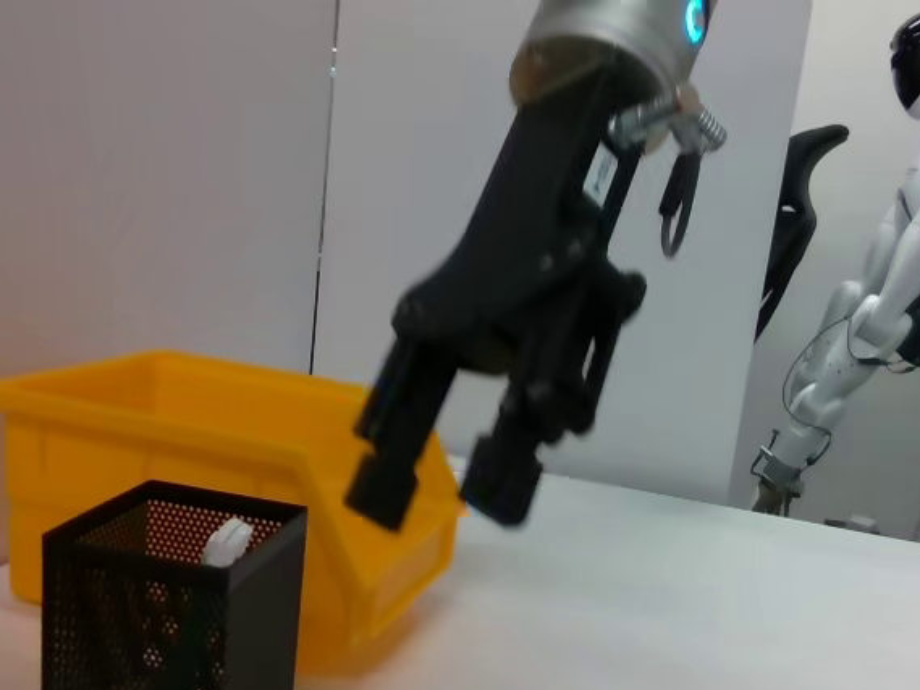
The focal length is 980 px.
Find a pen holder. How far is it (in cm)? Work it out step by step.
Location: (170, 650)
Endpoints: (44, 627), (298, 631)
Apparent size = √((298 - 44)² + (631 - 627)²) = 254 px
Physical size ≈ 9.8 cm
Distance from the camera = focal length × physical size / apparent size = 980 × 9.8 / 254 = 37.8 cm
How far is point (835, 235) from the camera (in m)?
2.48
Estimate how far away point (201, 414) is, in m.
0.61
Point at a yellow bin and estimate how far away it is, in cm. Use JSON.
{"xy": [99, 429], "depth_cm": 48.1}
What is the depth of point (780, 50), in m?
0.80
